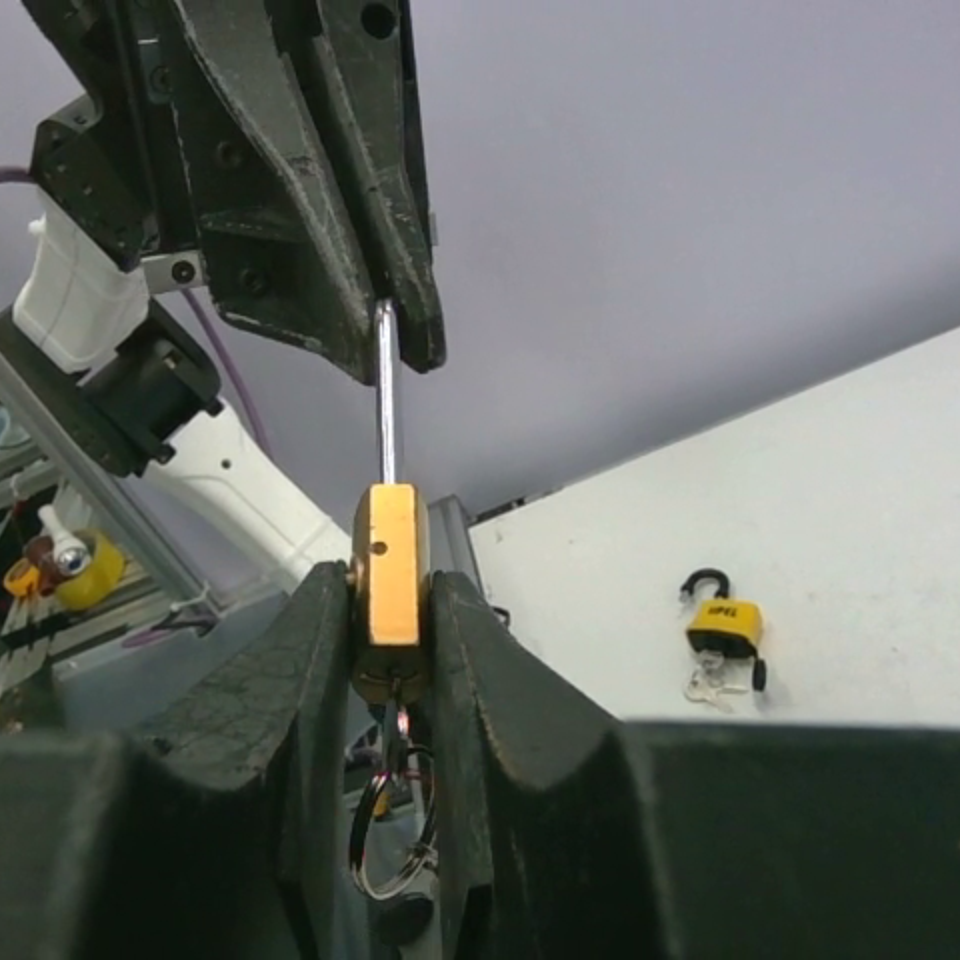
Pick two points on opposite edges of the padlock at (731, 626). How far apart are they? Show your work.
True size ≈ 4.8 cm
Edge pixels: (707, 651), (753, 605)
Size in pixels = sqrt((753 - 707)^2 + (651 - 605)^2) = 65 px
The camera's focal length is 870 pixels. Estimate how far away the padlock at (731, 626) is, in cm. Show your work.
Distance from the camera = focal length * true size / size in pixels = 870 * 4.8 / 65 = 64.2 cm
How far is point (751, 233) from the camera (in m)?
0.766
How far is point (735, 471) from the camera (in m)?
0.777
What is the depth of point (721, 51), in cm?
67.2
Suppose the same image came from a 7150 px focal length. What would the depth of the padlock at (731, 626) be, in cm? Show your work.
Distance from the camera = focal length * true size / size in pixels = 7150 * 4.8 / 65 = 528.0 cm
